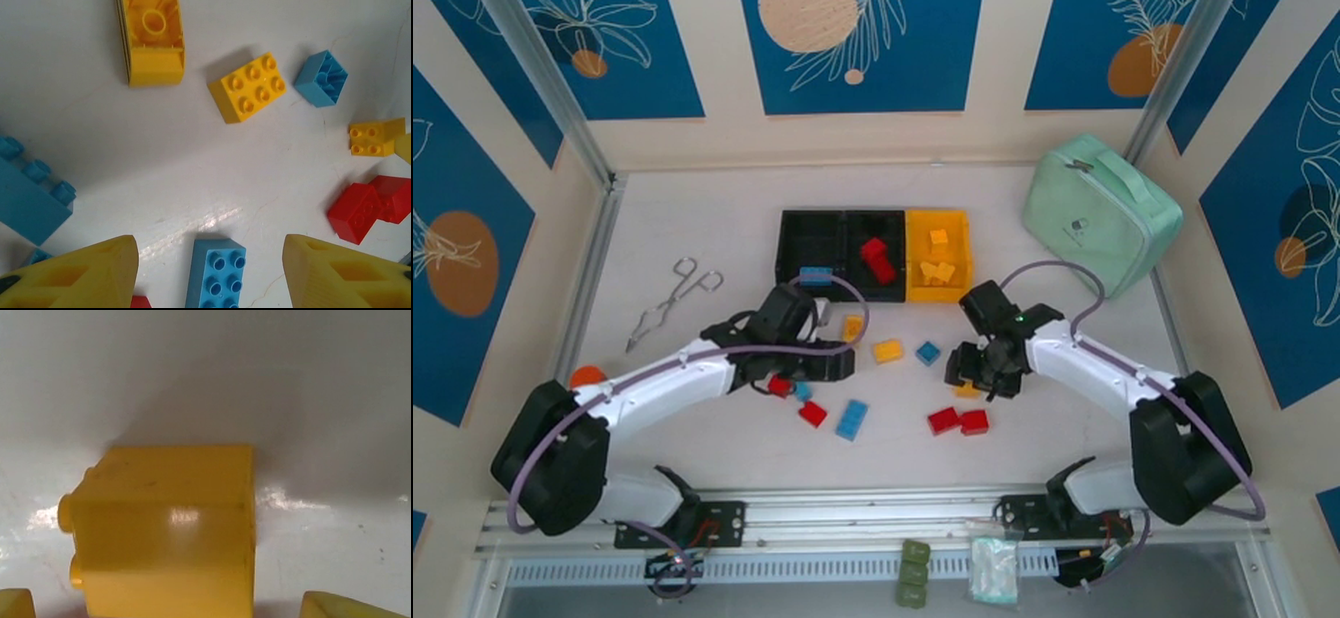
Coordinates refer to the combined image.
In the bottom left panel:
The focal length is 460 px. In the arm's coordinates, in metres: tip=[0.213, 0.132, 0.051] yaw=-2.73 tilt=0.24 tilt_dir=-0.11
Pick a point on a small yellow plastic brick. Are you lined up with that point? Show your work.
Small yellow plastic brick: at (163, 535)
Going straight down, the gripper lands at: (172, 595)
Error right in the image ~ -0.002 m
Error up in the image ~ 0.015 m
Image right, in the arm's axes = (cos(yaw), sin(yaw)) = (cos(-2.73), sin(-2.73)) = (-0.916, -0.400)
Image up, in the arm's axes = (-sin(yaw), cos(yaw)) = (0.400, -0.916)
Move = error right * image right + error up * image up = -0.002 * (-0.916, -0.400) + 0.015 * (0.400, -0.916) = (0.008, -0.013) m
New position = tip + move = (0.213, 0.132) + (0.008, -0.013) = (0.221, 0.119) m
Length of the move = sqrt(0.008**2 + (-0.013)**2) = 0.015 m
Lined up (within 0.02 m)? 0.015 < 0.02, so yes
